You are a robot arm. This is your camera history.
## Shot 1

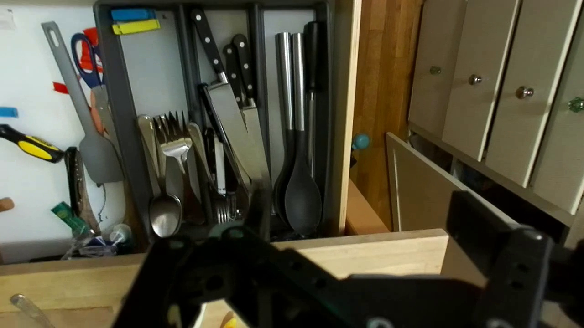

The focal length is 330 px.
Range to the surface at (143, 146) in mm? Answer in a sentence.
I'd say 583 millimetres.

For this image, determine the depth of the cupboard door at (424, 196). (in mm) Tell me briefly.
1130 millimetres, roughly.

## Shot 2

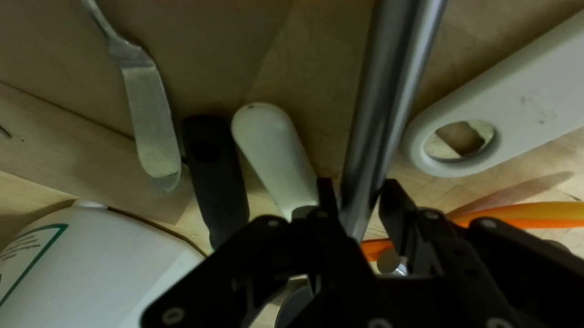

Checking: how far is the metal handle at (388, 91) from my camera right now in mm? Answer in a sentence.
Its depth is about 121 millimetres.

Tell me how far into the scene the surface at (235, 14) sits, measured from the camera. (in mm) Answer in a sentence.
The surface at (235, 14) sits about 125 millimetres away.

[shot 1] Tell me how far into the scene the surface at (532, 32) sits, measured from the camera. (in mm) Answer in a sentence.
The camera is 787 millimetres from the surface at (532, 32).

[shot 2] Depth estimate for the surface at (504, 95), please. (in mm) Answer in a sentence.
It's roughly 130 millimetres from the lens.

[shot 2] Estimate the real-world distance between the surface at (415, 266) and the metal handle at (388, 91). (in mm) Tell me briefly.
Approximately 65 millimetres.

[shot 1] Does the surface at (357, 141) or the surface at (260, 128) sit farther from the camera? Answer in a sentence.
That's the surface at (357, 141).

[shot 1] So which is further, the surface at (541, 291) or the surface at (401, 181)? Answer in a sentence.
That's the surface at (401, 181).

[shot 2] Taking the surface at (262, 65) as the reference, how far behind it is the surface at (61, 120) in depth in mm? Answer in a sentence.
I'd say 32 millimetres.

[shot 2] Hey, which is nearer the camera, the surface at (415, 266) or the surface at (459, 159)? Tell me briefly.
The surface at (415, 266).

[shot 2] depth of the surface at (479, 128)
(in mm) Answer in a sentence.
I'd say 150 millimetres.

